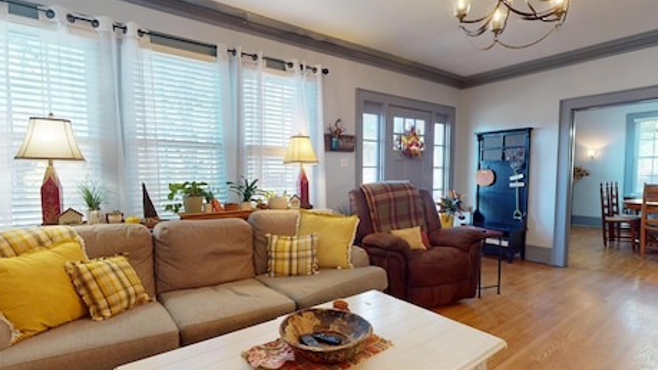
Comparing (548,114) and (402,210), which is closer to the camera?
(402,210)

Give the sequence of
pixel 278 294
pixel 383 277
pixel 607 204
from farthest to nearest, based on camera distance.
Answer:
pixel 607 204
pixel 383 277
pixel 278 294

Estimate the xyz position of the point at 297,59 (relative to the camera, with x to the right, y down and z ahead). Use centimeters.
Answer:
(-32, -126, 336)

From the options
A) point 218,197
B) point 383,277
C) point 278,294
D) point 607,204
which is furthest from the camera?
point 607,204

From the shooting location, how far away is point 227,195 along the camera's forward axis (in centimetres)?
301

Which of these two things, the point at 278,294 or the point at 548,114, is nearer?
the point at 278,294

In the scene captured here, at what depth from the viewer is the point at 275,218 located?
2.57 meters

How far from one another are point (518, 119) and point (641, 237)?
2.51 meters

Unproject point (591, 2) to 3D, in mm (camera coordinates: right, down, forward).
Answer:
(2211, -1533, 2817)

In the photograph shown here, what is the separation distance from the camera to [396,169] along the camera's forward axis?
437cm

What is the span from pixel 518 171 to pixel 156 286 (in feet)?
14.8

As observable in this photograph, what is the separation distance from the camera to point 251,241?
243cm

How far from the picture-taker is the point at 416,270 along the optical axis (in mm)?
2695

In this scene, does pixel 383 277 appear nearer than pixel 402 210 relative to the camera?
Yes

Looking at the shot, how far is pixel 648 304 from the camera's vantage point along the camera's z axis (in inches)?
115

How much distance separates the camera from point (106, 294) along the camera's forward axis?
5.54 ft

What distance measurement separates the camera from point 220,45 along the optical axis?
290 cm

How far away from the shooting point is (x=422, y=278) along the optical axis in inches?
106

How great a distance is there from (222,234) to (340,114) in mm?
2058

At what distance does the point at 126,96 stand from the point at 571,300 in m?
4.19

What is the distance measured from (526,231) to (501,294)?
174 cm

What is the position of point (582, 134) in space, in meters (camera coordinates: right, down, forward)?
(5.46, -1.08, 7.10)

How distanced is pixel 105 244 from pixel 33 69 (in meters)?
1.31
